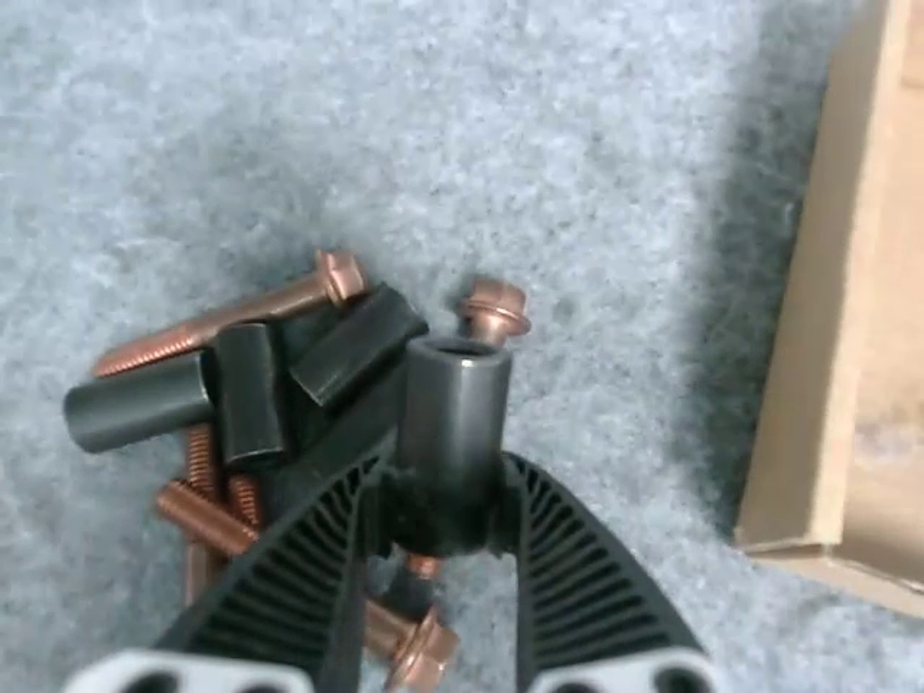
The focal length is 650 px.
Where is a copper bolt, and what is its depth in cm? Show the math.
Location: (495, 303)
Edges: (463, 301), (531, 324)
Size in the image = √((531 - 463)² + (324 - 301)²) = 72 px
True size ≈ 1.8 cm
Depth = focal length · true size / size in the image = 650 · 1.8 / 72 = 16.2 cm
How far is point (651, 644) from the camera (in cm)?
8.1
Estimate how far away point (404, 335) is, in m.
0.159
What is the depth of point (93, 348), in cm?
17.3
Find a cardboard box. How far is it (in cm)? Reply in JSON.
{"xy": [832, 506], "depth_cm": 11.5}
